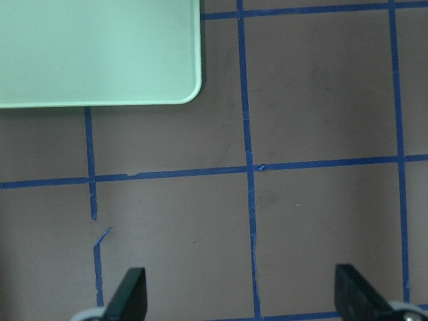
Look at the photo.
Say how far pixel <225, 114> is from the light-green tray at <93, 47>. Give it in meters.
That's roughly 0.225 meters.
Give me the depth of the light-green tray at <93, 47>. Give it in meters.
The camera is 0.472 meters from the light-green tray at <93, 47>.
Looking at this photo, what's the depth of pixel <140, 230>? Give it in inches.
Pixel <140, 230> sits about 19.0 inches away.
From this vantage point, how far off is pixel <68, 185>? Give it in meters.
About 0.478 meters.
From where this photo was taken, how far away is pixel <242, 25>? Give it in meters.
Approximately 0.479 meters.
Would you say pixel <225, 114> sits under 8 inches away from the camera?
no
